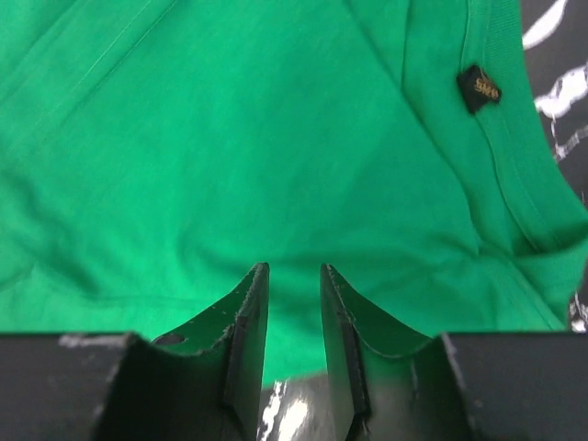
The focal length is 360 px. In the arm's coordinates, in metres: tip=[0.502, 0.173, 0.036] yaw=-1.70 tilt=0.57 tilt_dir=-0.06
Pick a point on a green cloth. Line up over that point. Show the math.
Green cloth: pixel (188, 141)
Where the gripper would land: (296, 250)
Error right in the image: about -0.048 m
Error up in the image: about 0.051 m
Image right, in the arm's axes = (cos(yaw), sin(yaw)) = (cos(-1.70), sin(-1.70)) = (-0.129, -0.992)
Image up, in the arm's axes = (-sin(yaw), cos(yaw)) = (0.992, -0.129)
Move = error right * image right + error up * image up = -0.048 * (-0.129, -0.992) + 0.051 * (0.992, -0.129) = (0.057, 0.041) m
Goal = tip + move = (0.502, 0.173) + (0.057, 0.041) = (0.559, 0.214) m
Distance to move = sqrt(0.057^2 + 0.041^2) = 0.070 m
Lined up before moving (within 0.02 m)? 0.070 >= 0.02, so no
